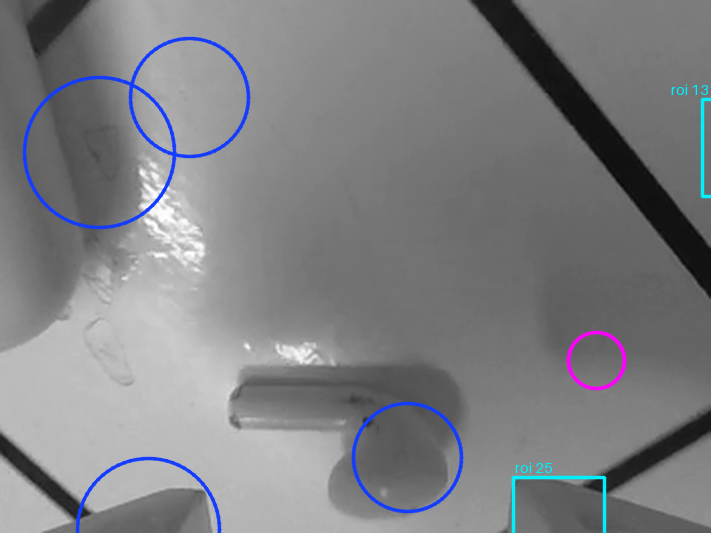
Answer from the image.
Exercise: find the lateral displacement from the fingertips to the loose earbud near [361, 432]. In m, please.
0.001 metres right.
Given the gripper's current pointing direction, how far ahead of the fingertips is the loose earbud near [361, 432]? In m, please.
0.019 metres.
